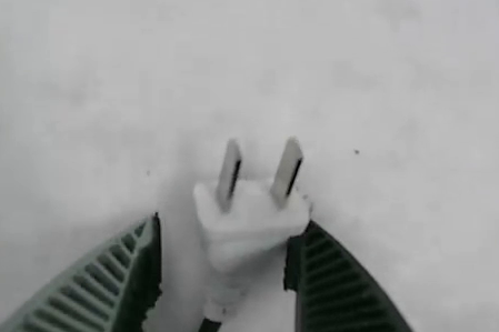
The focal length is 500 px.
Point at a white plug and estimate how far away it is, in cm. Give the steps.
Location: (248, 218)
Edges: (203, 233), (307, 223)
Span in the image = sqrt((307 - 203)^2 + (233 - 223)^2) = 104 px
Actual span ≈ 2.2 cm
Depth = focal length * actual span / span in the image = 500 * 2.2 / 104 = 10.6 cm
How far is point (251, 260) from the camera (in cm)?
11.5
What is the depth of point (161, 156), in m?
0.133
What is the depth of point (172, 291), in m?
0.147
